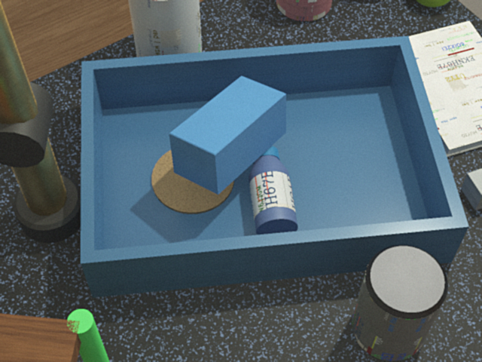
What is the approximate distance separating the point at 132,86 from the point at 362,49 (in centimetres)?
27.2

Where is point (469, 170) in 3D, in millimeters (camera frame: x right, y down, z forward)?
(263, -13, 901)

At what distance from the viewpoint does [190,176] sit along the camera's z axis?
824 mm

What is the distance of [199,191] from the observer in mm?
875

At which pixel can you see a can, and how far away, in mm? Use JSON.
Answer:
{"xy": [398, 302], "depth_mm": 688}

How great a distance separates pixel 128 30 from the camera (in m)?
2.275

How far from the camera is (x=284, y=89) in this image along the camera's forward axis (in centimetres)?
95.1

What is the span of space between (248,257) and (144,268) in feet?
0.335

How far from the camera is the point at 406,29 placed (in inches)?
40.42

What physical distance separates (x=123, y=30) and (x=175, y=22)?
1.425 metres

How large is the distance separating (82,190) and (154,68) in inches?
7.16

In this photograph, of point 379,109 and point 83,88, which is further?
point 379,109

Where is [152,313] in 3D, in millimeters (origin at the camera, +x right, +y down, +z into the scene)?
(-90, 135, 800)

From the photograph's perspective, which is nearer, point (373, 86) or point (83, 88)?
point (83, 88)

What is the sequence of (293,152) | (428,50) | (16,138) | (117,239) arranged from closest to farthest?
(16,138)
(117,239)
(293,152)
(428,50)

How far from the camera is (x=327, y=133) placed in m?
0.926

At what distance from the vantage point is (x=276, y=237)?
2.508 feet

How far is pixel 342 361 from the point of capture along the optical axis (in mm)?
772
